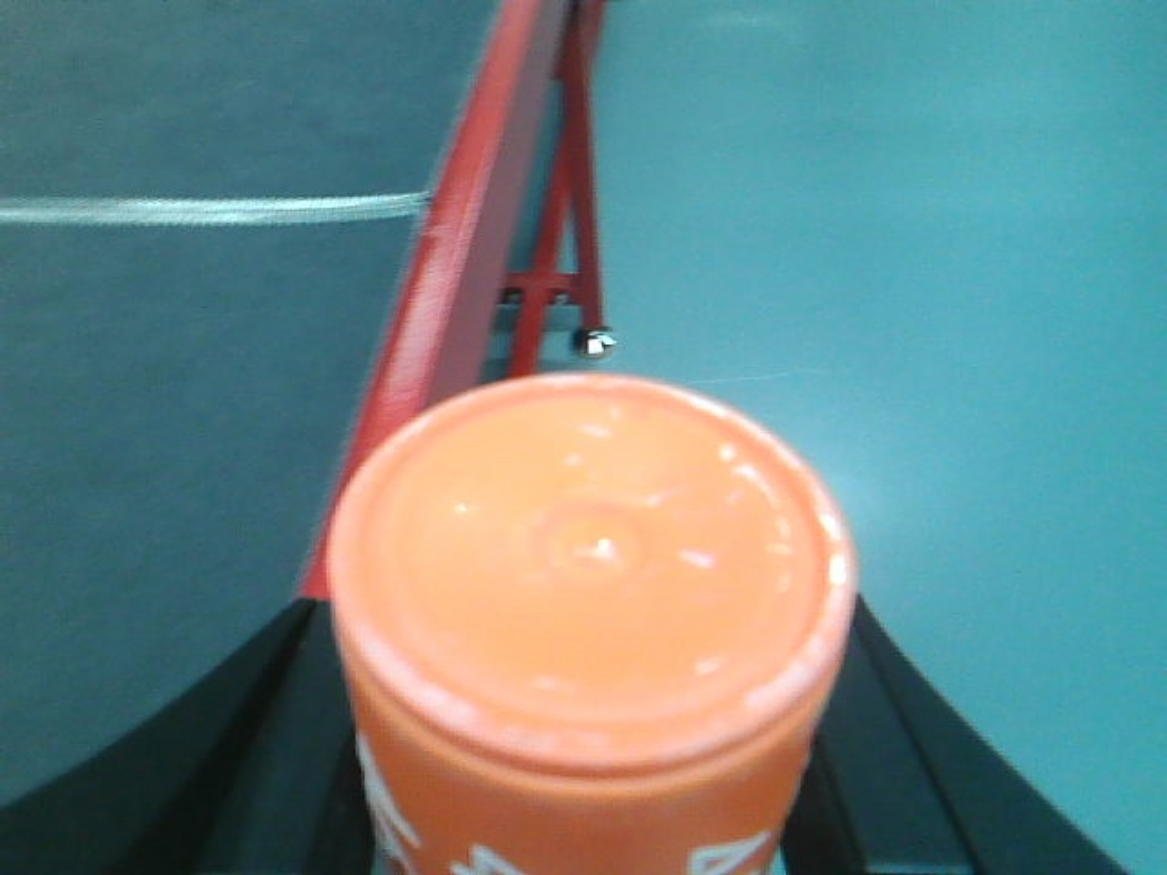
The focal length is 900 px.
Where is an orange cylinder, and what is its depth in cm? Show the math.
Location: (588, 549)
Edge pixels: (334, 624), (848, 624)
Span in the image = 848 − 334 = 514 px
True span ≈ 4.8 cm
Distance from the camera = focal length × true span ÷ span in the image = 900 × 4.8 ÷ 514 = 8.4 cm
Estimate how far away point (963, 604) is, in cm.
118.5
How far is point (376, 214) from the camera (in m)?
0.625
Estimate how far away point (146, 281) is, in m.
0.585
